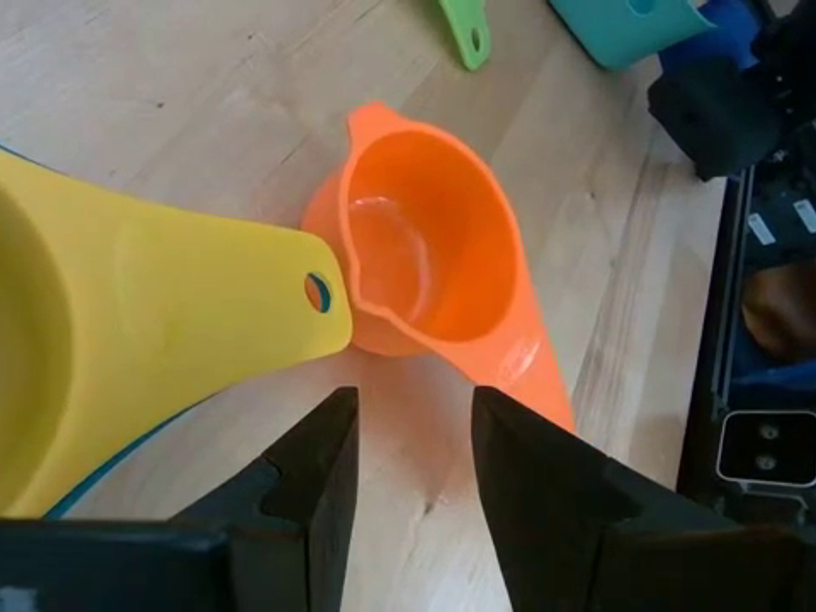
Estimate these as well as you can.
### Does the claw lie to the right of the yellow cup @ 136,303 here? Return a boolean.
True

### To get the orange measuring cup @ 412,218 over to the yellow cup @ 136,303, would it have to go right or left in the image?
Left

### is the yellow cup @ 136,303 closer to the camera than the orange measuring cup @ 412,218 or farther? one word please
Closer

